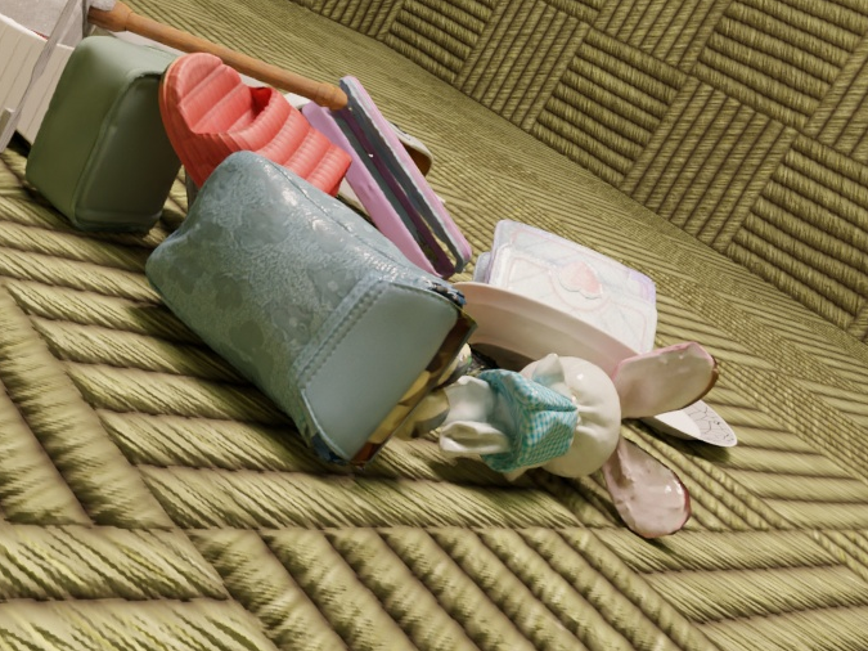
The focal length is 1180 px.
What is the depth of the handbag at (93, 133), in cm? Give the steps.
Opposite edges: (107, 35), (107, 232)
Actual span ~ 13.5 cm
Apparent span = 232 - 35 = 197 px
Depth = focal length * actual span / apparent span = 1180 * 13.5 / 197 = 80.9 cm
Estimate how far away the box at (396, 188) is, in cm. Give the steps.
Opposite edges: (339, 80), (461, 271)
Actual span ~ 21.4 cm
Apparent span = sqrt((461 - 339)**2 + (271 - 80)**2) = 227 px
Depth = focal length * actual span / apparent span = 1180 * 21.4 / 227 = 111.2 cm
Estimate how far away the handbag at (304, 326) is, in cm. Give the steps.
Opposite edges: (168, 236), (405, 415)
Actual span ~ 17.3 cm
Apparent span = sqrt((405 - 168)**2 + (415 - 236)**2) = 297 px
Depth = focal length * actual span / apparent span = 1180 * 17.3 / 297 = 68.7 cm
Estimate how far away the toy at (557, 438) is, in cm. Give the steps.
Opposite edges: (445, 389), (707, 389)
Actual span ~ 16.9 cm
Apparent span = 707 - 445 = 262 px
Depth = focal length * actual span / apparent span = 1180 * 16.9 / 262 = 76.1 cm
